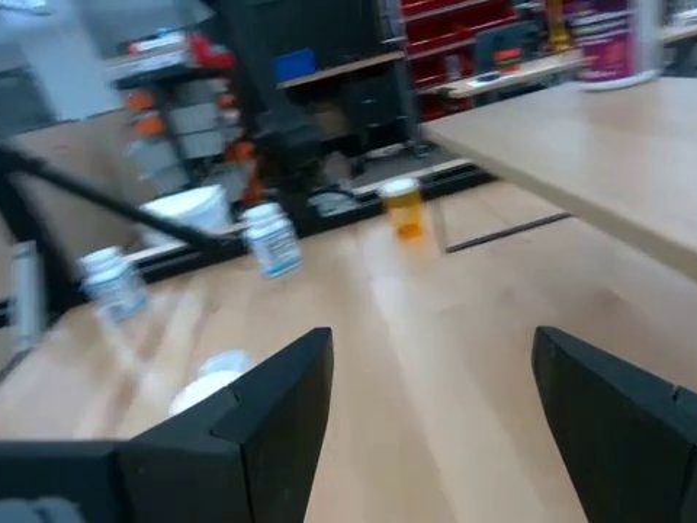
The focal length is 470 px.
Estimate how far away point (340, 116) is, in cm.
391.9
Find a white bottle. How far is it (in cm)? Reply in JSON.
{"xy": [270, 234], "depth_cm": 57.1}
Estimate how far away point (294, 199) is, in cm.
68.2
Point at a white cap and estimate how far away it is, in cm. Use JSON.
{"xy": [402, 186], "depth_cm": 58.0}
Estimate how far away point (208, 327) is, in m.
0.51
